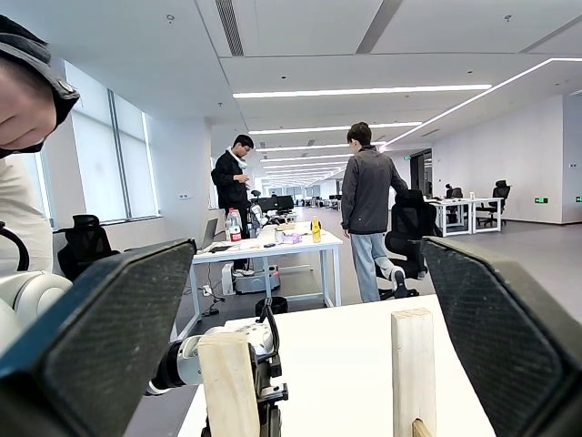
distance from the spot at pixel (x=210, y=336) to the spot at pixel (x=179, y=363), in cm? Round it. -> Around 18 centimeters
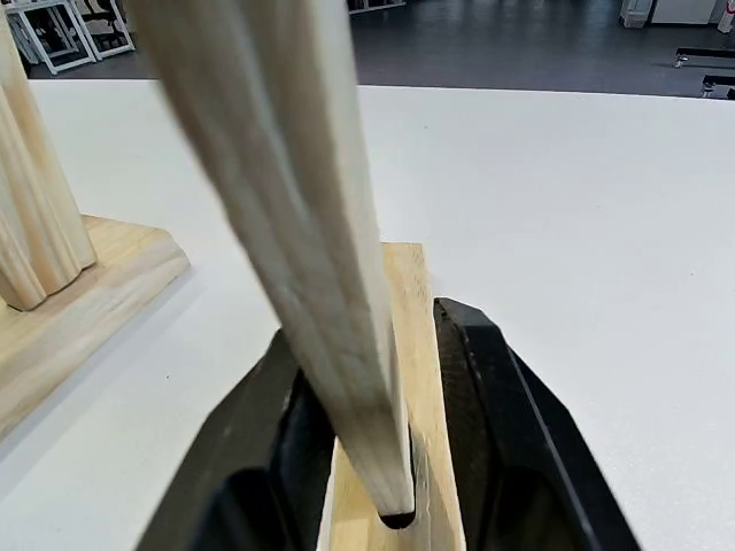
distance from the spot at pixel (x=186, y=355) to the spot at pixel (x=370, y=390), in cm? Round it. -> Around 15 centimeters
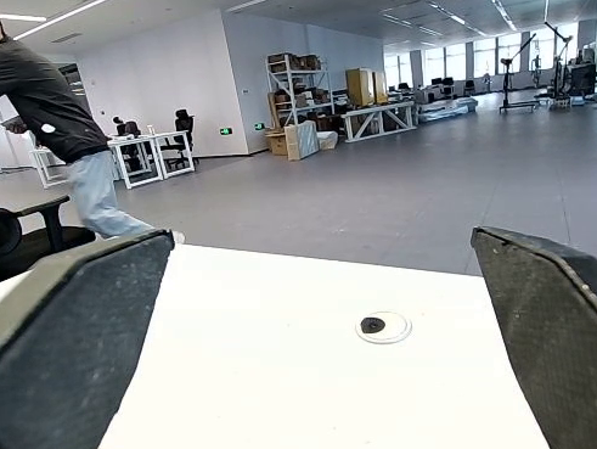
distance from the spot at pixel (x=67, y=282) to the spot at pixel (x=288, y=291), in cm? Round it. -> Around 45 centimeters
